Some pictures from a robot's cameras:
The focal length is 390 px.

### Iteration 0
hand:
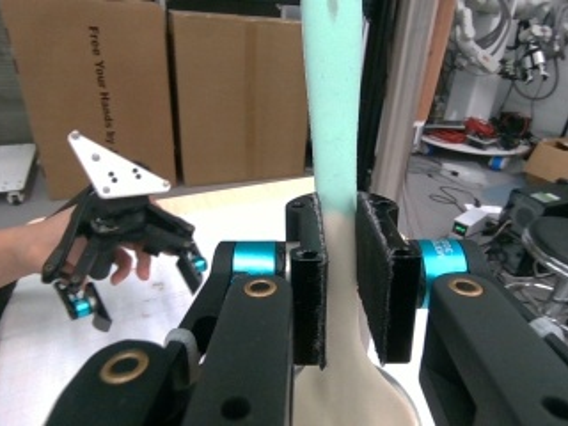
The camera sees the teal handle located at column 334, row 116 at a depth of 0.1 m.
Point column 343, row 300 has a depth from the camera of 0.1 m.
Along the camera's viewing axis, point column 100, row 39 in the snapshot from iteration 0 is 1.7 m out.
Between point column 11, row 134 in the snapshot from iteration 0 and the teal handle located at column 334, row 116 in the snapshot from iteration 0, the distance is 3.1 m.

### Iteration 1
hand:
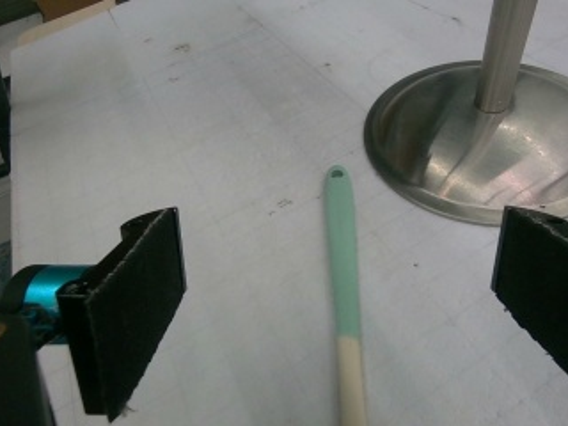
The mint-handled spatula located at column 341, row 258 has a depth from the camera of 0.2 m.
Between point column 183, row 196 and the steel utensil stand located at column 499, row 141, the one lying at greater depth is point column 183, row 196.
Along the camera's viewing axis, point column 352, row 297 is 0.2 m out.

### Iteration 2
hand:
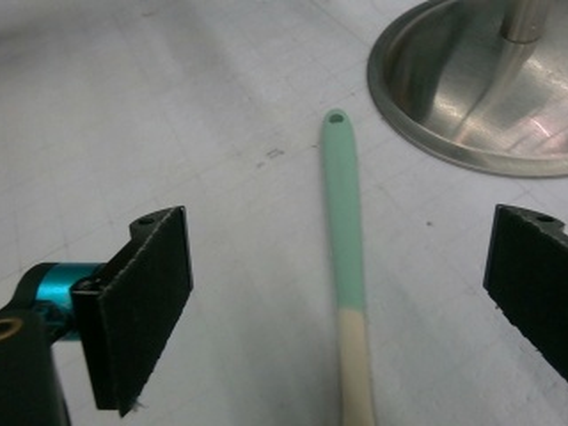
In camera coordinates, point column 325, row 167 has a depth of 0.2 m.
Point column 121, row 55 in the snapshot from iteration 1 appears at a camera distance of 0.4 m.
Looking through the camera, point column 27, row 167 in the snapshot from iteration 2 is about 0.2 m away.
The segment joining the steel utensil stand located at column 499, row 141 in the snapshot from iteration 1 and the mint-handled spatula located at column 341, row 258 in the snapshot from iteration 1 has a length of 0.1 m.
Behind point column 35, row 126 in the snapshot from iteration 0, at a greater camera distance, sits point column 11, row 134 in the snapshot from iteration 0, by 0.8 m.
